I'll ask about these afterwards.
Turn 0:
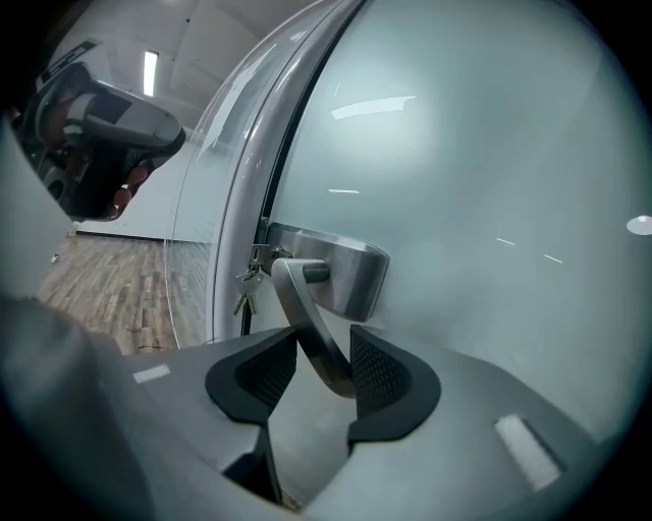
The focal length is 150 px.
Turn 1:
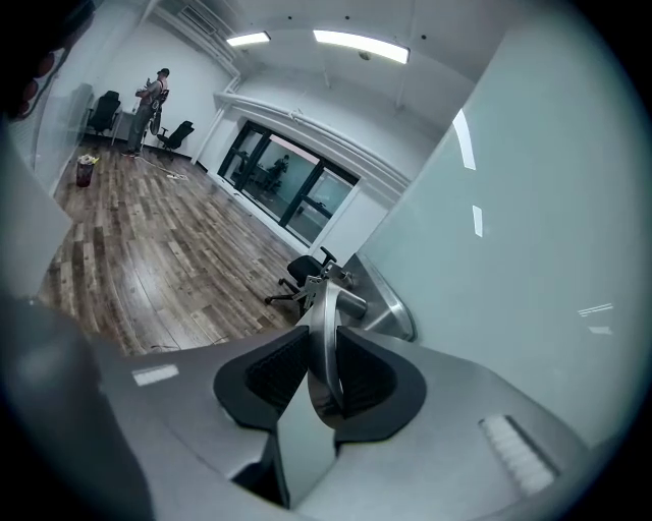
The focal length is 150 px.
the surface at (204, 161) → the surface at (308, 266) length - 414 centimetres
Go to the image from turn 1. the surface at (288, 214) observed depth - 302 centimetres
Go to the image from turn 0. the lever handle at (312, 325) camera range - 9 centimetres
